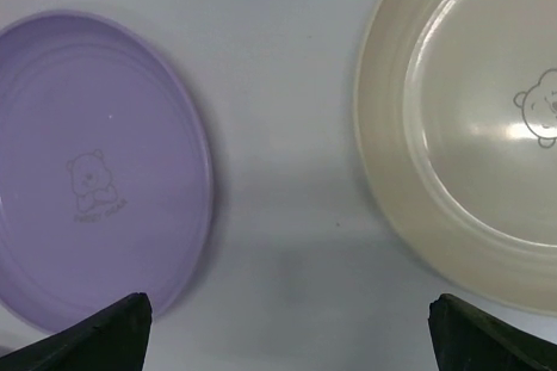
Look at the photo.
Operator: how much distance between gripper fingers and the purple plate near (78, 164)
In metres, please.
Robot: Roughly 0.218 m
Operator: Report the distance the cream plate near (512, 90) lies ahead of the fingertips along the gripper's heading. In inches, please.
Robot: Roughly 4.6 in
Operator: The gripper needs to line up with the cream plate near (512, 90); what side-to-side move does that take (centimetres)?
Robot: Right: 10.7 cm
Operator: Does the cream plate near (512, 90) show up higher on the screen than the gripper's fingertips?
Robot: Yes
